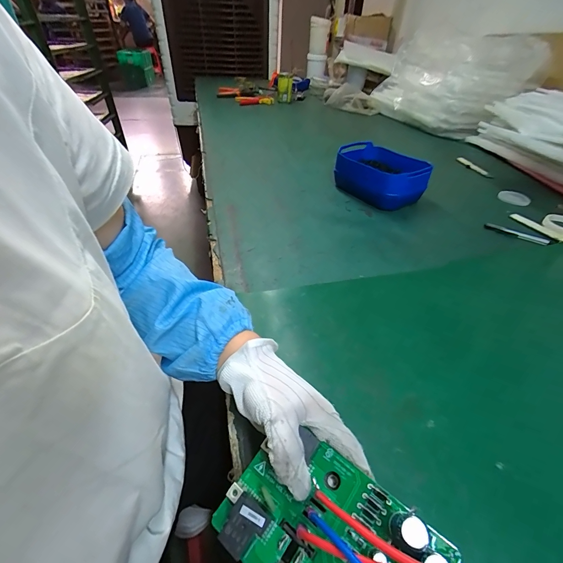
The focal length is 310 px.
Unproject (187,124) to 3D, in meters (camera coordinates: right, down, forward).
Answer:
(-0.635, -1.062, 2.060)

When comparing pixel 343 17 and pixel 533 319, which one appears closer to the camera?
pixel 533 319

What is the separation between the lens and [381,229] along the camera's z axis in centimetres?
60.3

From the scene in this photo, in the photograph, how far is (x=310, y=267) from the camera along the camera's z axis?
0.49 meters

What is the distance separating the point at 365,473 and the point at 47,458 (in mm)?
205

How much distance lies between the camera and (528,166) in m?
0.89

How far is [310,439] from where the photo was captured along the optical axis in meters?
0.23

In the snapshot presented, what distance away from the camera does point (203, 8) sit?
70.53 inches

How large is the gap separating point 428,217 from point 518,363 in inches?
13.92

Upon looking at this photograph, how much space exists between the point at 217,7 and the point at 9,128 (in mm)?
2289

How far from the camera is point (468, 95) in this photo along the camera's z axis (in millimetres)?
1074

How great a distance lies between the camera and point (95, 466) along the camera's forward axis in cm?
16.8

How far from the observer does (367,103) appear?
1.39 m

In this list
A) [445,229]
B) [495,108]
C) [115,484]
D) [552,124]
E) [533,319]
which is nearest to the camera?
[115,484]

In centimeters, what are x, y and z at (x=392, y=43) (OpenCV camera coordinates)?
(67.9, -144.8, 185.7)

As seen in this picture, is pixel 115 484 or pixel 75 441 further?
pixel 115 484

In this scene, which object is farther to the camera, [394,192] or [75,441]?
[394,192]

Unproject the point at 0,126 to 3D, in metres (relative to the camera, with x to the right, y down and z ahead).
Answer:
(-0.136, -0.075, 0.148)

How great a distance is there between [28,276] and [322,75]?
2.07m

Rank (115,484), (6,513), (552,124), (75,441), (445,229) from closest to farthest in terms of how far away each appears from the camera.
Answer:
(6,513)
(75,441)
(115,484)
(445,229)
(552,124)

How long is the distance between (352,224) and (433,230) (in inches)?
6.10

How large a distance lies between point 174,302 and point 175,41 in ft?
7.15

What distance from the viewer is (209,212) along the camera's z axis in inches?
24.57
